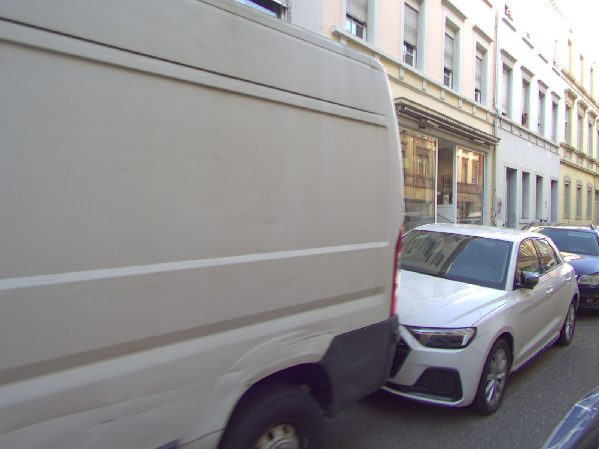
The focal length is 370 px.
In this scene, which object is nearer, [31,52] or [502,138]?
[31,52]

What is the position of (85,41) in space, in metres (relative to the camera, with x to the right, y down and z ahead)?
(-0.65, -0.54, 1.11)

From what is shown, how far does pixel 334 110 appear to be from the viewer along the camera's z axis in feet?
5.42

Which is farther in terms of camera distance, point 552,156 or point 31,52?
point 552,156

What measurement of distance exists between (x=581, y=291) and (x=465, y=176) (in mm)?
8660

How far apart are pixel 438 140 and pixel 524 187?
7781 millimetres

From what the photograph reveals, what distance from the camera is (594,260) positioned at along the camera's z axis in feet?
20.7

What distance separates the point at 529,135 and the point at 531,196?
8.09 ft

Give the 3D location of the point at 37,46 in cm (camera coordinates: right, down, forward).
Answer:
(-75, -49, 103)

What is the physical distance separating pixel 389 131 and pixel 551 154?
1937cm

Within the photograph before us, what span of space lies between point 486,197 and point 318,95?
13067 mm

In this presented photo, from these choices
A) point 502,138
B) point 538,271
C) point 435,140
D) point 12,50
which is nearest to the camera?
point 12,50

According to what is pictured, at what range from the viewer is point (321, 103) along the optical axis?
5.20 feet

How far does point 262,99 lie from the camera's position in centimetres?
144

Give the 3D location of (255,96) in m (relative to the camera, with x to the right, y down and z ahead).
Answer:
(-0.17, -0.47, 1.41)

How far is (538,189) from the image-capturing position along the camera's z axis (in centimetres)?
1640

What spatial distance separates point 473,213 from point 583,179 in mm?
13370

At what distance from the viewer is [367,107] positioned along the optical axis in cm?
181

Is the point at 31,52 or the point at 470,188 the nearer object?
the point at 31,52

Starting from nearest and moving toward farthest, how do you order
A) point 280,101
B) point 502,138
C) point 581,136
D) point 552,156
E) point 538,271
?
point 280,101 < point 538,271 < point 502,138 < point 552,156 < point 581,136

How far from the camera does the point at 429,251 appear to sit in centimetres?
410

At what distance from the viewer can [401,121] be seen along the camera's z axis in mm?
2379

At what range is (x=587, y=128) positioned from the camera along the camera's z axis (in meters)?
22.8
